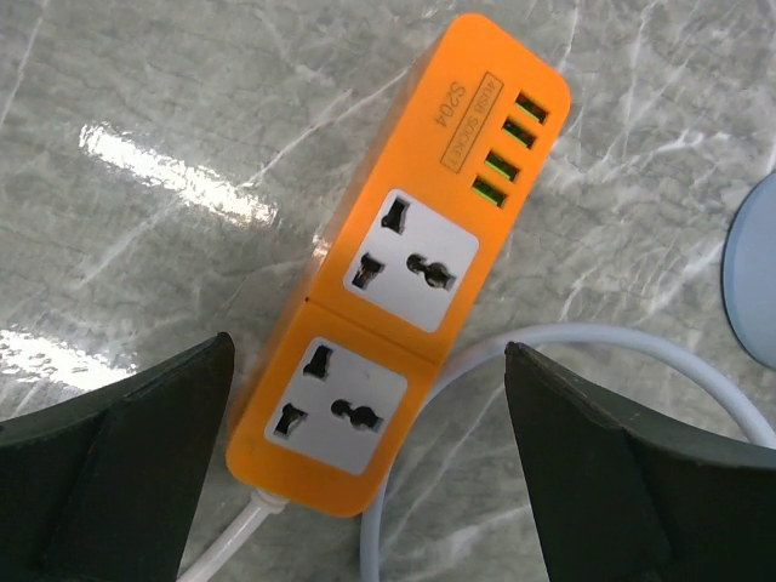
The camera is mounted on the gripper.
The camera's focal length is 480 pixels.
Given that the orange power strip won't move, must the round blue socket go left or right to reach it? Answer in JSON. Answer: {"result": "left"}
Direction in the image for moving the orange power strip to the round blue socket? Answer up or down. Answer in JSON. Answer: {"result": "up"}
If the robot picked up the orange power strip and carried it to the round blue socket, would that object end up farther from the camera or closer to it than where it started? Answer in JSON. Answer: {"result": "farther"}
